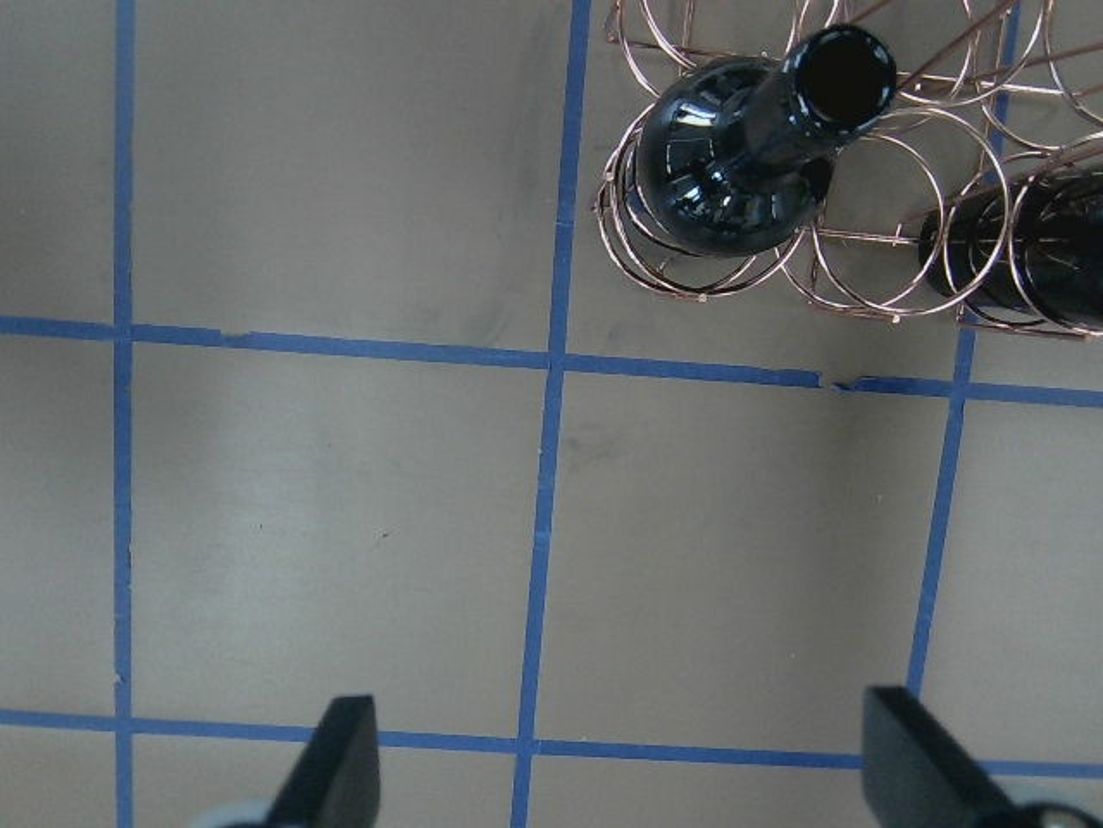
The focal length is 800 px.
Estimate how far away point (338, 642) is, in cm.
48.0
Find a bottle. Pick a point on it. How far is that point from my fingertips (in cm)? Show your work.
Where the fingertips would meet: pixel (615, 708), depth ≈ 16.0 cm
Bottle: pixel (741, 142), depth ≈ 24.6 cm
Ahead = object depth - fingertip depth = 24.6 - 16.0 = 8.6 cm
Right of the fingertips ≈ 4.5 cm
Down from the fingertips ≈ -14.3 cm
Straight-line distance = √(ahead² + right² + down²) = √(8.6² + 4.5² + (-14.3)²) = 17.3 cm
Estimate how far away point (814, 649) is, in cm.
48.8
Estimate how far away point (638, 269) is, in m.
0.45
